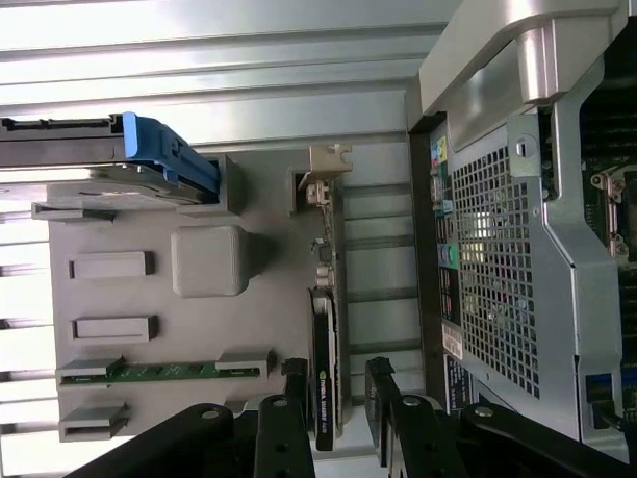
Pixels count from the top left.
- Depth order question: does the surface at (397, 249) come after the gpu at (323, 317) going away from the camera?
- Yes
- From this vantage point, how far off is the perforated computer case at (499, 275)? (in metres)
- 0.200 metres
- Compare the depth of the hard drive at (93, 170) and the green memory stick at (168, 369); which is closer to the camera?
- The hard drive
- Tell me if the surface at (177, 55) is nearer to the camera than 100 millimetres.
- No
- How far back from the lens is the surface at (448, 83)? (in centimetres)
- 21.1 centimetres
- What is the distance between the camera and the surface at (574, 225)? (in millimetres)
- 155 millimetres
